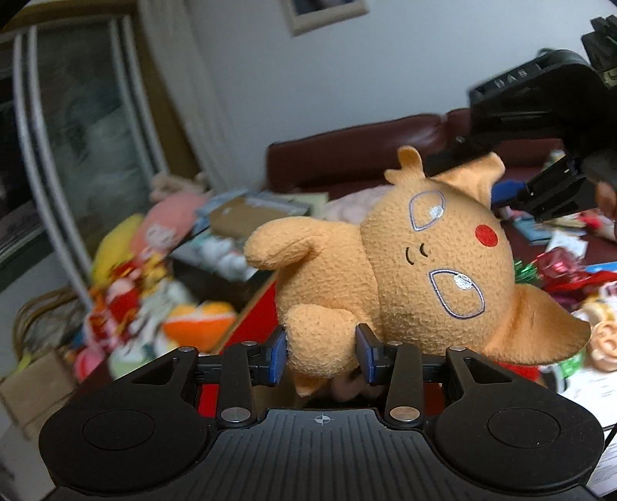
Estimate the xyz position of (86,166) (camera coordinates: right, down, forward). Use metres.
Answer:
(-1.158, -0.467, 1.034)

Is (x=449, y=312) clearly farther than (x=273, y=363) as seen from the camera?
Yes

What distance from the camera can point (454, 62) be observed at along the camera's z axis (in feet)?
3.254

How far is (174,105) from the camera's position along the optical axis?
4.045 feet

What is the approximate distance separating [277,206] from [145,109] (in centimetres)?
104.7

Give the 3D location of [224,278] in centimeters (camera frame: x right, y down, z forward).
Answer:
(-25.2, 5.0, 74.8)

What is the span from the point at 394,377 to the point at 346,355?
0.057 m

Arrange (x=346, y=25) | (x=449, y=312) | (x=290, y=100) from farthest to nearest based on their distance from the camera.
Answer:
(x=290, y=100) > (x=346, y=25) > (x=449, y=312)

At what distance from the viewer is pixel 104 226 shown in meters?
1.171

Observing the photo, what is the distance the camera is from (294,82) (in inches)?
51.51

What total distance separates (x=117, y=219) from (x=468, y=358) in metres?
1.661

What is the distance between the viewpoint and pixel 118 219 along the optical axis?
1277 millimetres

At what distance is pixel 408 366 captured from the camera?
8.2cm

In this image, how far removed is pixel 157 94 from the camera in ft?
4.006

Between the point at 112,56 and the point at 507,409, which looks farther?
the point at 112,56

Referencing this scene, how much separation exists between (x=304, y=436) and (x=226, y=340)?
0.302m

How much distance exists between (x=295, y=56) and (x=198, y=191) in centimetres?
87.4

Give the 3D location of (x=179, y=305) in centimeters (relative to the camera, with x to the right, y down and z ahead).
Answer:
(-37.9, 12.3, 71.5)

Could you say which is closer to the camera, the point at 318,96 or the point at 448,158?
the point at 448,158

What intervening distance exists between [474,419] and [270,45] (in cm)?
170.5

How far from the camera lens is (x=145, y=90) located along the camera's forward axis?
1.207 m

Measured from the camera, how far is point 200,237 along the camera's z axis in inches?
36.37

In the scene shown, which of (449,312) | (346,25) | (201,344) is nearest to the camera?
(449,312)
